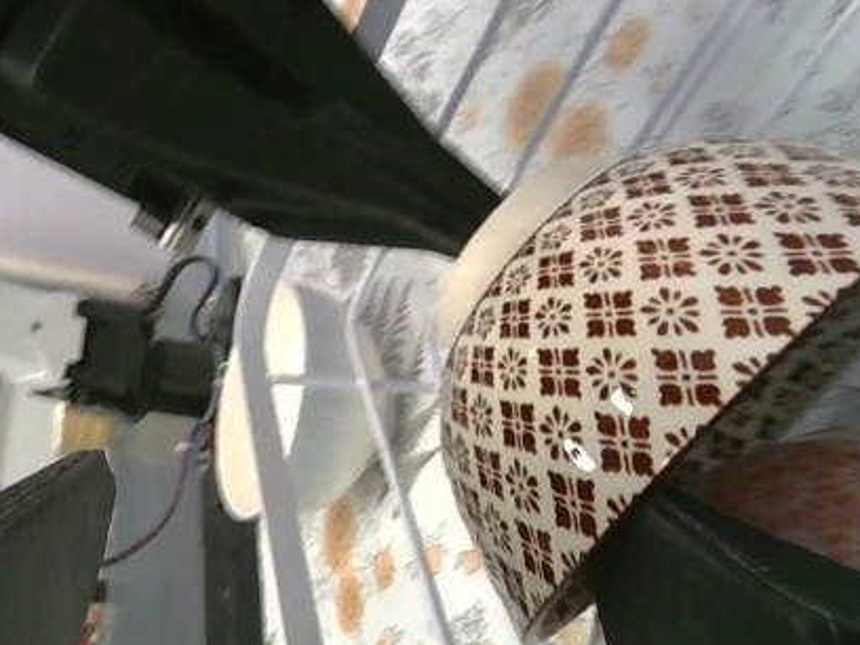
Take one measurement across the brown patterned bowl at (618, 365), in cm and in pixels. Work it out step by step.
Physical span ≈ 8.2 cm
Opposite edges: (460, 508), (847, 159)
Span in the image = √((847 − 460)² + (508 − 159)²) = 521 px
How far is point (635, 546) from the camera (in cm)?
11.9
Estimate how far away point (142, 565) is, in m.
0.86
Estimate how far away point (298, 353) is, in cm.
37.1
